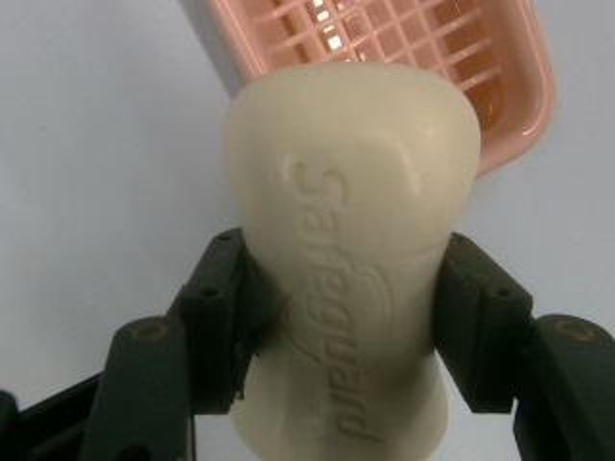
Q: I want to know how far the pink slatted plastic soap dish at pixel [429, 58] is from the camera. [inches]
A: ~6.0 in
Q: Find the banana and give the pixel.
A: I can't see the banana here.
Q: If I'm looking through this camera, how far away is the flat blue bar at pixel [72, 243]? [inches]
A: This image doesn't seem to have a flat blue bar in it.
Q: From point [293, 287], how far is point [154, 200]? [inches]
A: ~3.8 in
Q: What margin of depth does point [114, 43] have over point [271, 402]? [inches]
A: ~2.1 in
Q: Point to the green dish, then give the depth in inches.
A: I can't tell, because I don't see any green dish.
Q: Find a cream embossed soap bar. Give the pixel, then the depth in inches.
A: [354, 221], 3.0 in
